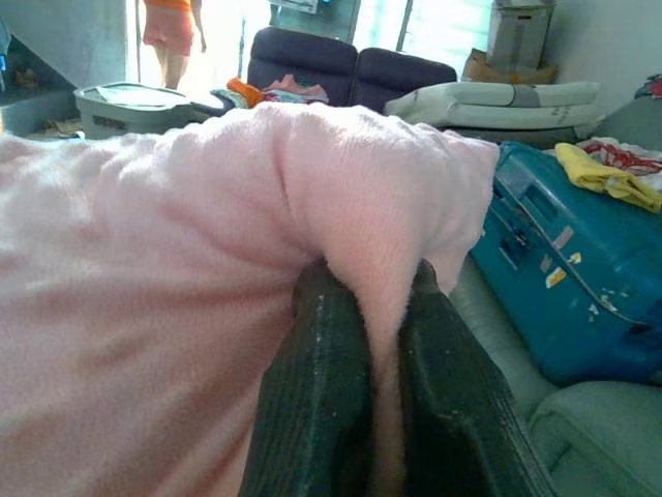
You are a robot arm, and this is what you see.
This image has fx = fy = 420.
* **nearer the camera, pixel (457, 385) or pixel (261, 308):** pixel (457, 385)
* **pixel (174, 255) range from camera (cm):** 10
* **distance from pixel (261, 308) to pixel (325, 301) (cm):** 4
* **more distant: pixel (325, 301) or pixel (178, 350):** pixel (178, 350)
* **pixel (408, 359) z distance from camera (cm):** 6
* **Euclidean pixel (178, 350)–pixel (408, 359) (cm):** 5
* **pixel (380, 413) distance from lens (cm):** 6
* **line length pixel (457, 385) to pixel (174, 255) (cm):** 7
